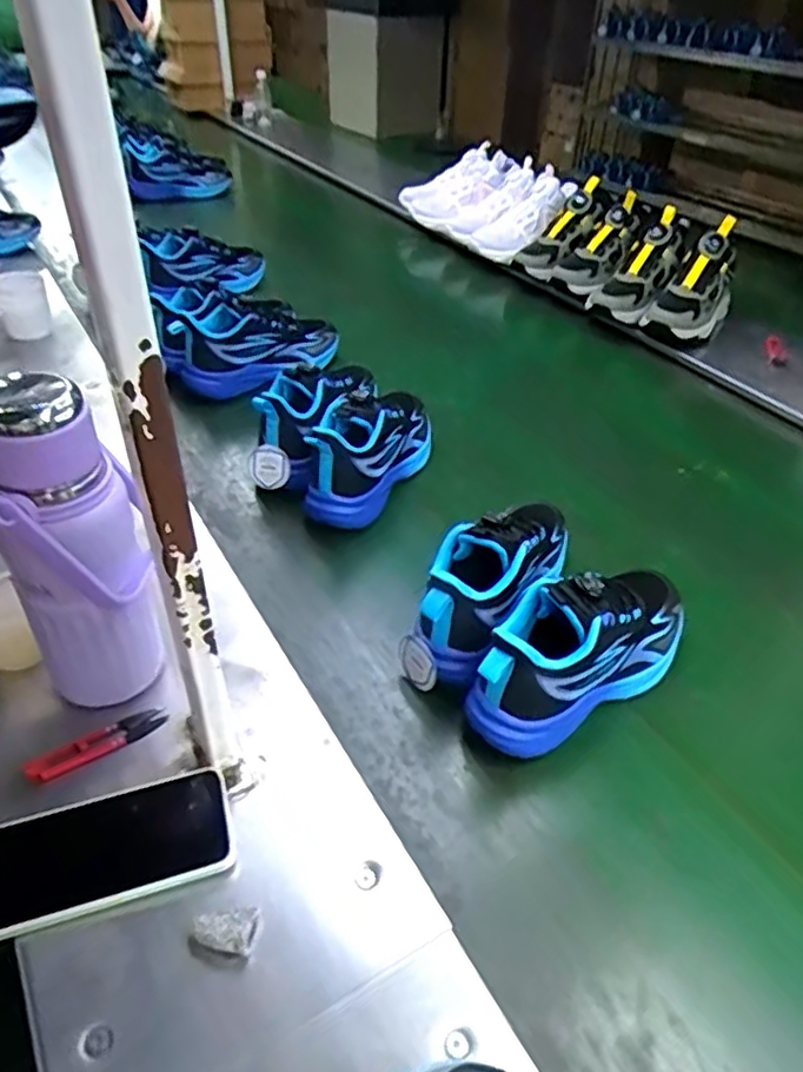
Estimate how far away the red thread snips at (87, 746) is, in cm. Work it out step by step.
Edges: (26, 778), (167, 713)
Physical size across the line of sight ≈ 11.8 cm
Apparent size = √((167 − 26)² + (778 − 713)²) = 155 px
Focal length ≈ 720 px
Distance = focal length × physical size ÷ apparent size = 720 × 11.8 ÷ 155 = 54.8 cm
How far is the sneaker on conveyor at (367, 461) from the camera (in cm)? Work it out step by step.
Edges: (358, 396), (358, 530)
Physical size across the line of sight ≈ 15.7 cm
Apparent size = 530 − 396 = 134 px
Distance = focal length × physical size ÷ apparent size = 720 × 15.7 ÷ 134 = 84.4 cm
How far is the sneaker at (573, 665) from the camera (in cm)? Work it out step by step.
Edges: (465, 717), (675, 587)
Physical size across the line of sight ≈ 20.4 cm
Apparent size = √((675 − 465)² + (717 − 587)²) = 247 px
Distance = focal length × physical size ÷ apparent size = 720 × 20.4 ÷ 247 = 59.5 cm
